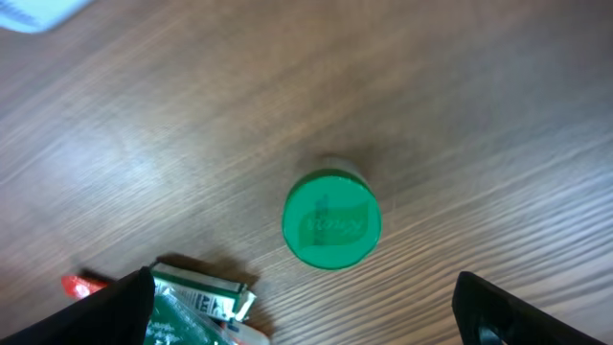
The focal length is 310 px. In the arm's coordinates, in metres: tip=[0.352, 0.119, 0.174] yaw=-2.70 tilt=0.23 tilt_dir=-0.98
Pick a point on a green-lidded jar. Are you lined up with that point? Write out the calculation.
Green-lidded jar: pixel (332, 219)
Where the gripper would land: (309, 193)
Offset right in the image ~ 0.016 m
Offset up in the image ~ -0.016 m
Image right, in the arm's axes = (cos(yaw), sin(yaw)) = (cos(-2.70), sin(-2.70)) = (-0.904, -0.427)
Image up, in the arm's axes = (-sin(yaw), cos(yaw)) = (0.427, -0.904)
Move = offset right * image right + offset up * image up = 0.016 * (-0.904, -0.427) + (-0.016) * (0.427, -0.904) = (-0.021, 0.008) m
Target = tip + move = (0.352, 0.119) + (-0.021, 0.008) = (0.331, 0.127) m
Length of the move = sqrt((-0.021)**2 + 0.008**2) = 0.022 m
Lined up (within 0.02 m)? 0.022 >= 0.02, so no
